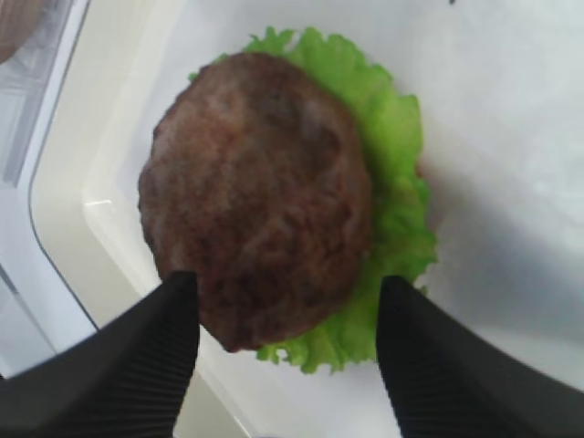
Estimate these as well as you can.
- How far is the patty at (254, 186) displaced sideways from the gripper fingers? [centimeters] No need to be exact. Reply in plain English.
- The left-right offset of the patty at (254, 186) with respect to the end effector is 1 cm left.
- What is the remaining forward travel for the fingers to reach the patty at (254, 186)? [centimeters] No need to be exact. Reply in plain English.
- To be level with the patty at (254, 186), the gripper must still advance 2 cm.
